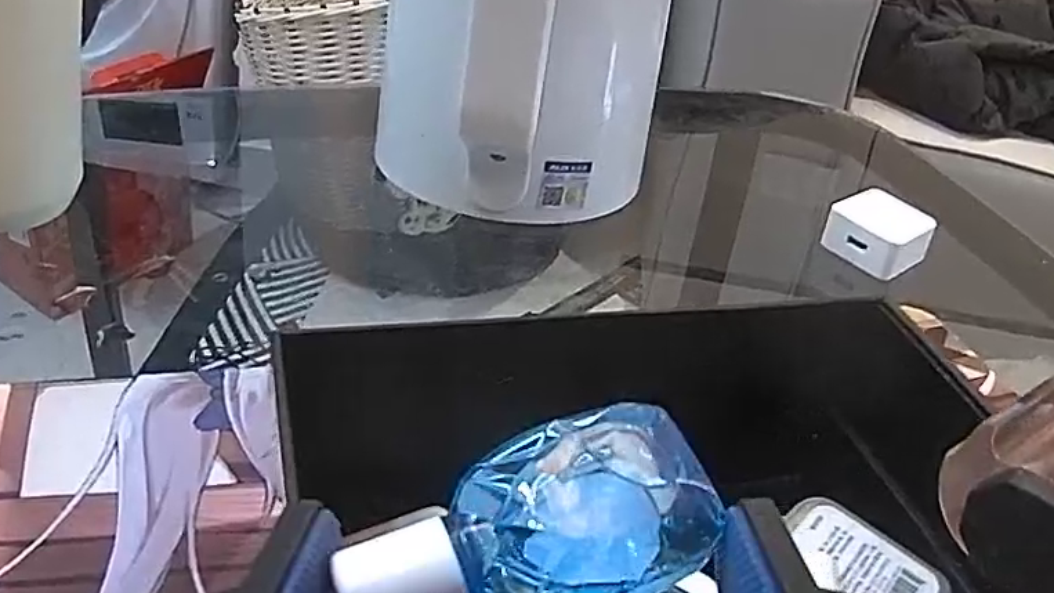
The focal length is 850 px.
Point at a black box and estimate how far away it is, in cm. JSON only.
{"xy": [622, 369], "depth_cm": 21.8}
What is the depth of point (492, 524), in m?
0.118
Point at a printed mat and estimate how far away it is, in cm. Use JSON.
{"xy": [14, 487], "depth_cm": 21.8}
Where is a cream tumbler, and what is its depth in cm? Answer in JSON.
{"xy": [0, 72], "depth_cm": 29.4}
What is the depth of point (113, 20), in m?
1.127
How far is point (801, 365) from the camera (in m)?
0.239
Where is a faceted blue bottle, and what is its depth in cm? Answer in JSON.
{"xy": [587, 531], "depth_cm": 11.8}
